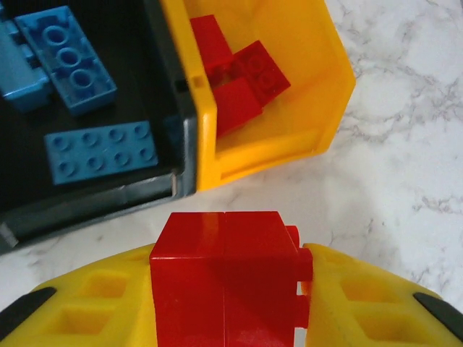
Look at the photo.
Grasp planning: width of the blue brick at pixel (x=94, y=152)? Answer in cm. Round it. 3 cm.
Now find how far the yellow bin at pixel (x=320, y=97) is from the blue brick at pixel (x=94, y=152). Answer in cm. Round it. 17 cm.
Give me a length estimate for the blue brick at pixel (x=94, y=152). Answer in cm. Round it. 6 cm.
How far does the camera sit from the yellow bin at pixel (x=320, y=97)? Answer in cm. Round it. 22 cm.
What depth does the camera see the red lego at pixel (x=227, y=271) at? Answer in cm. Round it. 8 cm.
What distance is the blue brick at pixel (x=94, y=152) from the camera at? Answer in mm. 180 mm.
